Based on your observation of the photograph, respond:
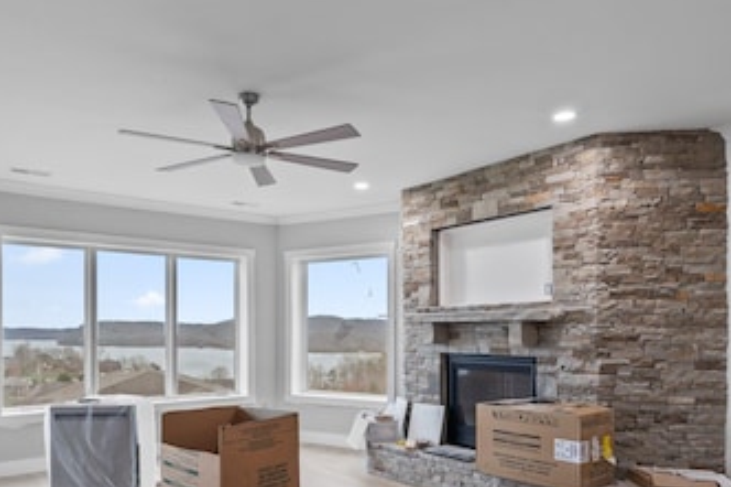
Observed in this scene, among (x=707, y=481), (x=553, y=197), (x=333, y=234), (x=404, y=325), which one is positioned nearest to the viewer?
(x=707, y=481)

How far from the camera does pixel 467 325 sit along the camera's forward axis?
4987 millimetres

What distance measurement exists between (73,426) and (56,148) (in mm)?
2085

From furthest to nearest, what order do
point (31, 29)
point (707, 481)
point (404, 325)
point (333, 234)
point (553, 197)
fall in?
1. point (333, 234)
2. point (404, 325)
3. point (553, 197)
4. point (707, 481)
5. point (31, 29)

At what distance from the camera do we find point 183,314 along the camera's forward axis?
6.20 metres

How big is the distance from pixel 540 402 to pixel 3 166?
4.82m

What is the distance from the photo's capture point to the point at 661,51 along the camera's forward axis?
301cm

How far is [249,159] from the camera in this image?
3306mm

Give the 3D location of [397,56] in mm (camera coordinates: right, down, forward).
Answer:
(152, -905, 2977)

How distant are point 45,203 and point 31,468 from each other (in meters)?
2.54

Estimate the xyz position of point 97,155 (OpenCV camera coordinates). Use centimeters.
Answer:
(-210, -65, 441)

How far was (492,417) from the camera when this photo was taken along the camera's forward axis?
397 cm

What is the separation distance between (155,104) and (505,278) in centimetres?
307

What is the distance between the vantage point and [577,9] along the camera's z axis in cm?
261

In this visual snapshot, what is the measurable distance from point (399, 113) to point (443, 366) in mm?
2478

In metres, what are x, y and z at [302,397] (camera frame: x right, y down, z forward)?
(-0.75, 1.87, 6.37)

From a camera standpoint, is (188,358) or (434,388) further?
(188,358)

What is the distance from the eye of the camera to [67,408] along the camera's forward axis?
3.72 meters

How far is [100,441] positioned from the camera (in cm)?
372

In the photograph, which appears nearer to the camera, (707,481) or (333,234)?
(707,481)

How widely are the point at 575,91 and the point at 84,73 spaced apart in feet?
9.02

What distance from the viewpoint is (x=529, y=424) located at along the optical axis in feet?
12.3

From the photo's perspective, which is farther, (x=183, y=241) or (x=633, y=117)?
(x=183, y=241)
